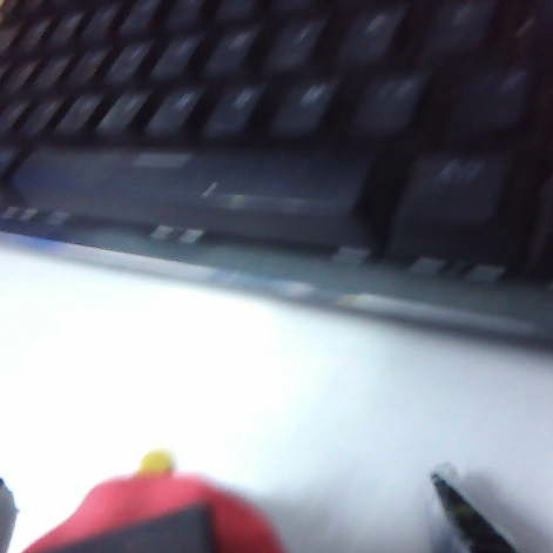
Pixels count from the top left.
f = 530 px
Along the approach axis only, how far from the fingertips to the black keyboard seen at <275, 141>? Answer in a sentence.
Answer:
The along-axis distance from the fingertips to the black keyboard seen at <275, 141> works out to 53 millimetres.
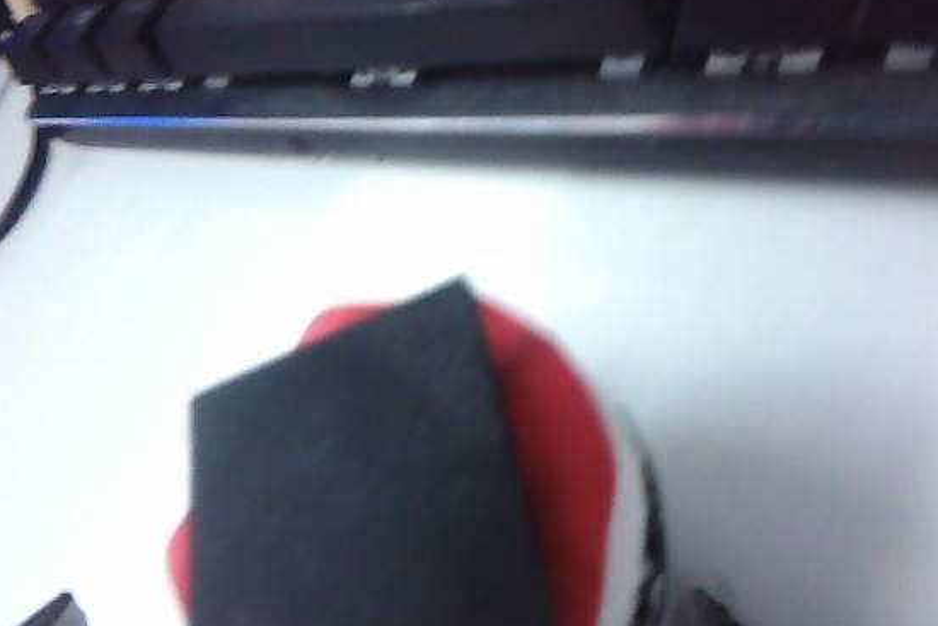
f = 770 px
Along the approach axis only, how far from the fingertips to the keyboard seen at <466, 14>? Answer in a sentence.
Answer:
The along-axis distance from the fingertips to the keyboard seen at <466, 14> works out to 72 millimetres.
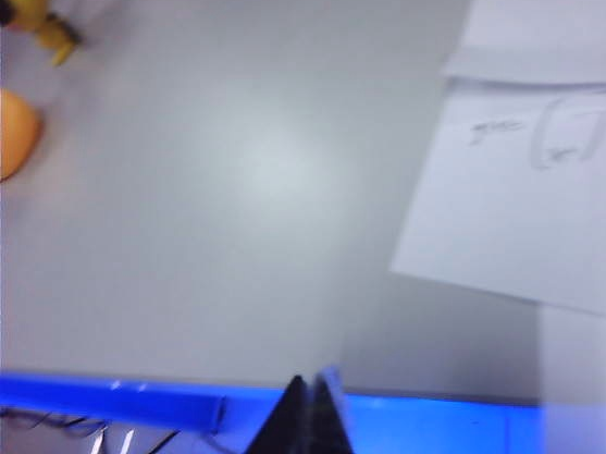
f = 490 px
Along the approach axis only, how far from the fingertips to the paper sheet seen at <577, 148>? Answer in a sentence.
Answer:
The along-axis distance from the fingertips to the paper sheet seen at <577, 148> works out to 61 millimetres.
